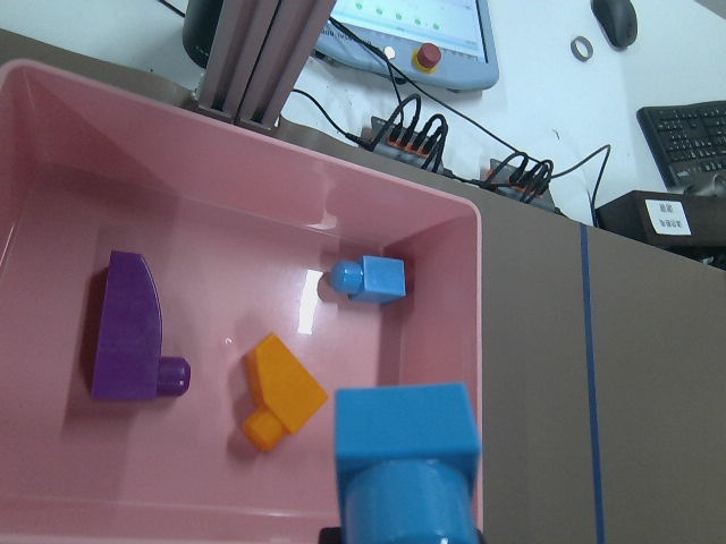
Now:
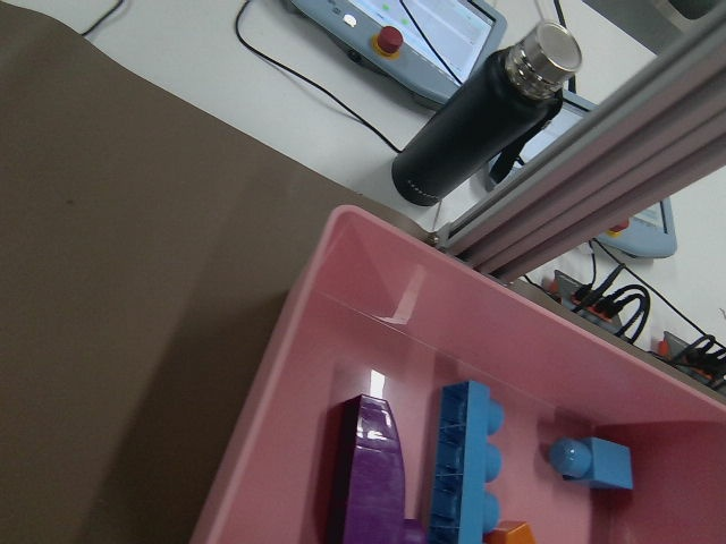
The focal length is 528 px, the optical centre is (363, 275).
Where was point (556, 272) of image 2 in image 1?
[373, 119]
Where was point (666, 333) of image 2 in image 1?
[492, 160]
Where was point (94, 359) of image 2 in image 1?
out of view
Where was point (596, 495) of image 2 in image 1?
[385, 310]
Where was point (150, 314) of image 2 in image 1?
out of view
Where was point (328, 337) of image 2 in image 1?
[82, 206]
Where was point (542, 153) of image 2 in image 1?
out of view
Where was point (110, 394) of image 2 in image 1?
out of view
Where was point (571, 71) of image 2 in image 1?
out of view
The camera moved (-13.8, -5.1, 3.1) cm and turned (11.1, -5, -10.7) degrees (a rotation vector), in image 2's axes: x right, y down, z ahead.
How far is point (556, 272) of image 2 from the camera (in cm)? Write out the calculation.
Same point in image 1: (373, 119)
Lens distortion: small
Corrected for the turn = (373, 119) rotated by (-11.1, 5, 10.7) degrees = (437, 233)
Parallax in x = 437 - 556 = -119 px
Pixels from centre = 437 - 363 = 74 px
Depth = (focal length · move right - pixels from centre · move ahead) / parallax = (528 · (-13.8) - 74 · 3.1) / (-119) = (-7286.4 - 229.4) / (-119) = -7515.8 / (-119) = 63.2 cm
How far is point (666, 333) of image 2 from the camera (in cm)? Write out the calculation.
Same point in image 1: (492, 160)
Lens distortion: small
Corrected for the turn = (492, 160) rotated by (-11.1, 5, 10.7) degrees = (549, 292)
Parallax in x = 549 - 666 = -117 px
Pixels from centre = 549 - 363 = 186 px
Depth = (focal length · move right - pixels from centre · move ahead) / parallax = (528 · (-13.8) - 186 · 3.1) / (-117) = (-7286.4 - 576.6) / (-117) = -7863 / (-117) = 67.2 cm
